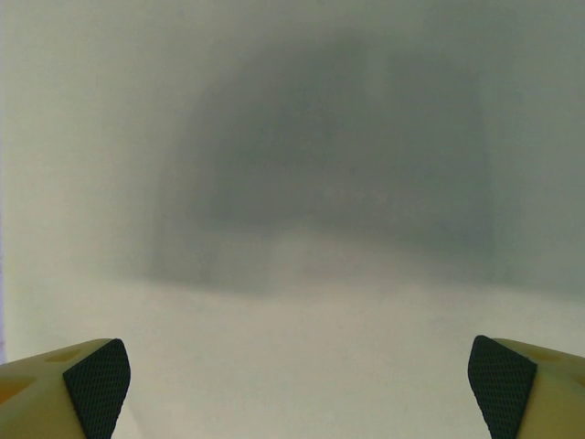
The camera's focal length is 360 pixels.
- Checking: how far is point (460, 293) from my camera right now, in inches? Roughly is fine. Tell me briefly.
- The distance between the lens and point (460, 293) is 5 in.
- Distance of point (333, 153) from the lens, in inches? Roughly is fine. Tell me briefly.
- The distance from the camera to point (333, 153) is 5 in.
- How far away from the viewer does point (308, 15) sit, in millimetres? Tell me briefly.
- The distance between the lens and point (308, 15) is 115 mm.
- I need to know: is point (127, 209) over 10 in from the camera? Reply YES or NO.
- NO.
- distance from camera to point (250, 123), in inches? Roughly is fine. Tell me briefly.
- The camera sees point (250, 123) at a depth of 5 in.
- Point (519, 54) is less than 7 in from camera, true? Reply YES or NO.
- YES.
